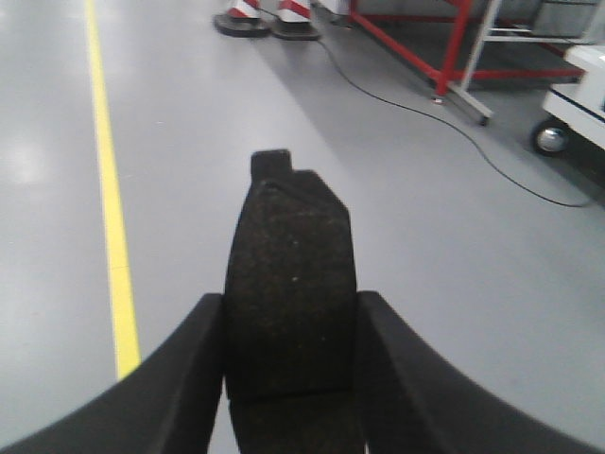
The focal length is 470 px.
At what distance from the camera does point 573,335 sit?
4.926 ft

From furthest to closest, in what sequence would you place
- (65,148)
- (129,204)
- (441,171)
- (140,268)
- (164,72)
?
(164,72)
(441,171)
(65,148)
(129,204)
(140,268)

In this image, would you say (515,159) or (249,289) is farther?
(515,159)

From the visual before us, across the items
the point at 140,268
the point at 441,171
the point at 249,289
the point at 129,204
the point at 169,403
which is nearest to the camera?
the point at 169,403

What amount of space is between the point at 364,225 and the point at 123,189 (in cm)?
93.3

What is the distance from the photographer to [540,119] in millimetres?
2859

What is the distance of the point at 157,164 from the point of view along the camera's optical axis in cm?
194.0

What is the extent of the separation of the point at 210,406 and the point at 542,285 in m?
1.832

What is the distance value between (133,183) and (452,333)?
1.264 m

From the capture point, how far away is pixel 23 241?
149.2 cm

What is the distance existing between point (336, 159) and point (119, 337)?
4.172 ft

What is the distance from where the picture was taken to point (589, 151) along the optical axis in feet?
7.997

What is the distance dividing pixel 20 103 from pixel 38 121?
199 mm

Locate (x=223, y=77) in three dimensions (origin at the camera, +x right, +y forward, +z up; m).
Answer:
(-0.393, 2.732, 0.765)

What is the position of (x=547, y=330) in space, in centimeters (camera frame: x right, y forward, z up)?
(82.8, 150.6, -39.6)

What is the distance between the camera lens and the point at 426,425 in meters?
0.071

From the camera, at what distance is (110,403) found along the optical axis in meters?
0.078

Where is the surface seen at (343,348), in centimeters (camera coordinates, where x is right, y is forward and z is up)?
(1.4, 12.4, -3.8)

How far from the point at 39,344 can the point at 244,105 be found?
63.37 inches

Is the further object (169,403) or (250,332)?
(250,332)

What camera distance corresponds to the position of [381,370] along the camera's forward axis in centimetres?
9.8

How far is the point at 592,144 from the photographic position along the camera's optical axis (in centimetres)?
242.2

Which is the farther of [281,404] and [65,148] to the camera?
[65,148]
